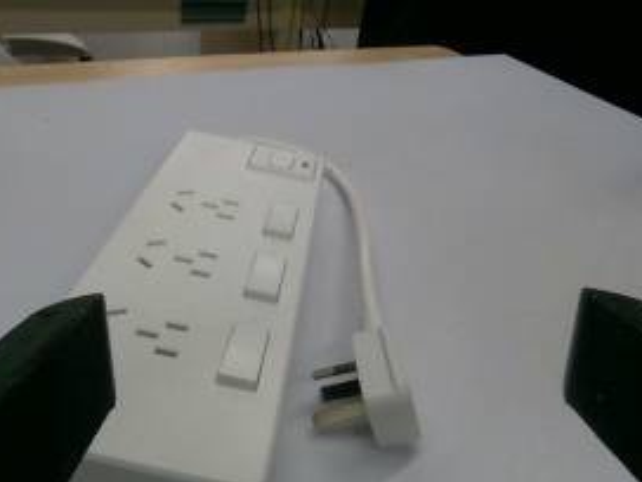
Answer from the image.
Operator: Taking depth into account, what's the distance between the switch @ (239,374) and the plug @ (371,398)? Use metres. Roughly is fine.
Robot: That's roughly 0.05 metres.
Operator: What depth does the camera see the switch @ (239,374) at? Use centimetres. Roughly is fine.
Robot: I'd estimate 17 centimetres.
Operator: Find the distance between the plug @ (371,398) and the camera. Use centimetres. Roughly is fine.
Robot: Roughly 17 centimetres.
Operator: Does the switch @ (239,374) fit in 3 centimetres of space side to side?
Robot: yes
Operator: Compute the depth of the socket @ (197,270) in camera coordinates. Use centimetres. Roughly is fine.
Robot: It's roughly 21 centimetres from the lens.
